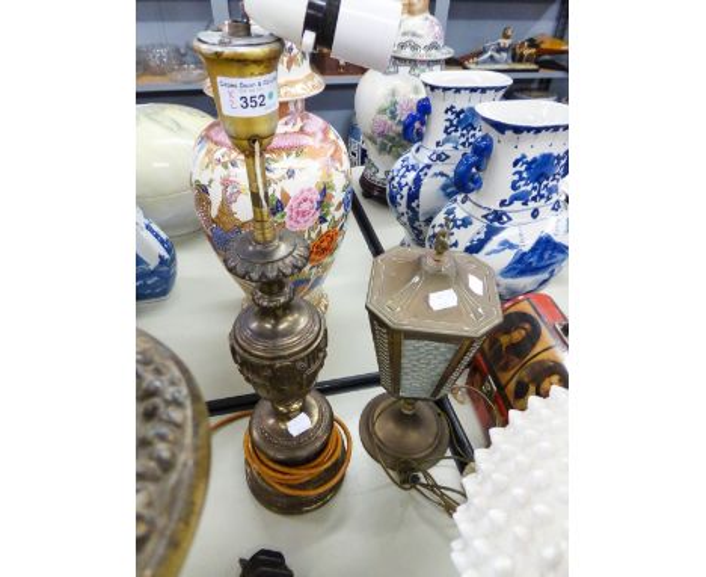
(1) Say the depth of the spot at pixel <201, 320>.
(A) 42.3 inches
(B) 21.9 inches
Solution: (A)
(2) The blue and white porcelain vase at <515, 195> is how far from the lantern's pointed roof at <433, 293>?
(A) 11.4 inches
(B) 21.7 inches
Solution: (A)
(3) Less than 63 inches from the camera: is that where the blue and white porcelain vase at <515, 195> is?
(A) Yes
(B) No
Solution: (A)
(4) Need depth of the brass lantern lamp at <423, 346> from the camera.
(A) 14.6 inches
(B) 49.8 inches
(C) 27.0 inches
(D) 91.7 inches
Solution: (C)
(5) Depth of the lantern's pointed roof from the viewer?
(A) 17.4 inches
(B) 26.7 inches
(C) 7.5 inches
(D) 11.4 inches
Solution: (B)
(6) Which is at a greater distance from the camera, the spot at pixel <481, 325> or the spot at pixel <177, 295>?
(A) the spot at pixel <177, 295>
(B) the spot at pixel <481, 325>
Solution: (A)
